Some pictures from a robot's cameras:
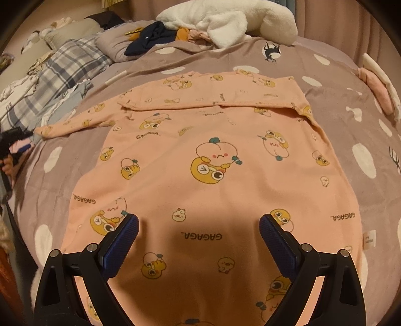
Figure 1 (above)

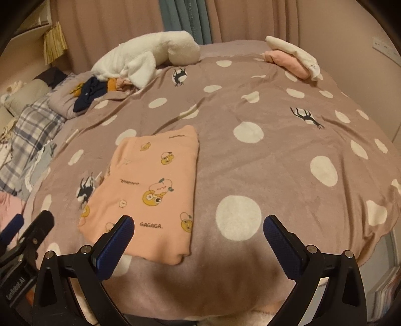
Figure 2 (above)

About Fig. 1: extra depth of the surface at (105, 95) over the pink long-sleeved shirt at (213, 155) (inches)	6.7
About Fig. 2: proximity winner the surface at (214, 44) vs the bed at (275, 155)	bed at (275, 155)
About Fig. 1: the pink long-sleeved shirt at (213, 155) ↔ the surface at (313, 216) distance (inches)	4.5
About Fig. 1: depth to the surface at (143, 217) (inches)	4.9
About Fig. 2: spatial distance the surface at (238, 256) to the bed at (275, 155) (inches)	7.5
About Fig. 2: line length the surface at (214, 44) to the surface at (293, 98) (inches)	36.6
